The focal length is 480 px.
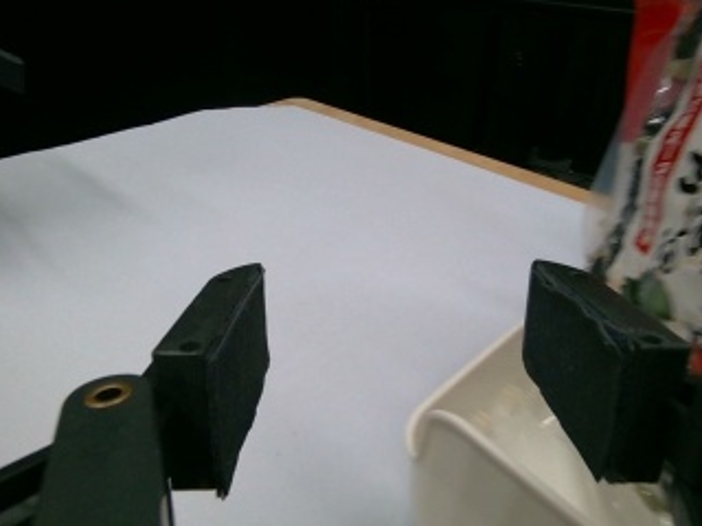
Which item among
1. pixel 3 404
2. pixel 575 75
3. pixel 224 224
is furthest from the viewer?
pixel 575 75

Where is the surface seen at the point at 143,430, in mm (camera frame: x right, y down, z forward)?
(-25, 21, 59)

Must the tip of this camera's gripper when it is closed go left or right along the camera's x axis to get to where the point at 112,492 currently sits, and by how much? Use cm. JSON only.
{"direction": "left", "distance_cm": 3.5}

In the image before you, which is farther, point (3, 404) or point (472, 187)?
point (472, 187)

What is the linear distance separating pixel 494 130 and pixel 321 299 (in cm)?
155.9

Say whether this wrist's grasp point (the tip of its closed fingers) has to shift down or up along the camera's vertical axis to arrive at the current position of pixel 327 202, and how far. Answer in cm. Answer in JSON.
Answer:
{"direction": "up", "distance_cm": 6.2}

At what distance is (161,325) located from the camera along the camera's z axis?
1.002 ft

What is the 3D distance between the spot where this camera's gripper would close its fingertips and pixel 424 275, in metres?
0.243

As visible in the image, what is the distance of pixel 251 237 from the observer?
39.2 cm

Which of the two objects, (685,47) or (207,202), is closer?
(685,47)

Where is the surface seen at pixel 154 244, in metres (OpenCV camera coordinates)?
(-0.157, -0.015, 0.382)

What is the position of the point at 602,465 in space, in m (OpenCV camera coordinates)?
(0.039, 0.032, 0.073)

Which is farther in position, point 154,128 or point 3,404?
point 154,128

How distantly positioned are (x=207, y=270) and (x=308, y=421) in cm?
15.6

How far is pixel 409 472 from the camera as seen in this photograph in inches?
8.82

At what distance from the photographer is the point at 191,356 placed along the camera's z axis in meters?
0.067

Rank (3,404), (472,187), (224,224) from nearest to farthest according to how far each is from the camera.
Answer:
(3,404) → (224,224) → (472,187)

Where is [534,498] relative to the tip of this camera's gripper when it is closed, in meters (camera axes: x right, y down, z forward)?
(0.038, 0.056, 0.012)

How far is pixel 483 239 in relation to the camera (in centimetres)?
39.0

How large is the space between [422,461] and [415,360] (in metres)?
0.122

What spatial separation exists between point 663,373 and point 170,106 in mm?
1315

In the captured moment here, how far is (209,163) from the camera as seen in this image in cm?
50.9

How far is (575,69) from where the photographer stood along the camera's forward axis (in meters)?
1.935

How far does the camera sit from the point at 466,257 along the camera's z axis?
0.371 meters

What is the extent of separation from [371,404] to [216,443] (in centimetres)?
19.4

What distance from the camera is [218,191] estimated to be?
45.7 centimetres

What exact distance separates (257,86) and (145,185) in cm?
104.0
